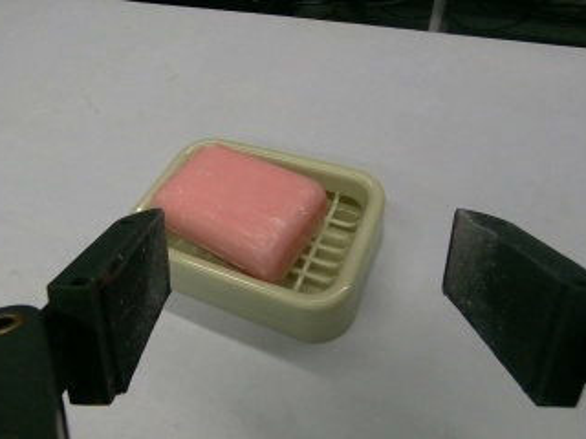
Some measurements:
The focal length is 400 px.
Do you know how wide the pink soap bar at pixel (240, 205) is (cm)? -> 5.2 cm.
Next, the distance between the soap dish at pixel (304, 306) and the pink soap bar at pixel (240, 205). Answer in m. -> 0.055 m.
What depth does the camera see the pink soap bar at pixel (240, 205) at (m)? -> 0.186 m.
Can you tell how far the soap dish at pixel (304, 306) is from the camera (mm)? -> 166 mm.
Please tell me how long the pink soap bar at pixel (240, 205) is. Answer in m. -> 0.076 m.
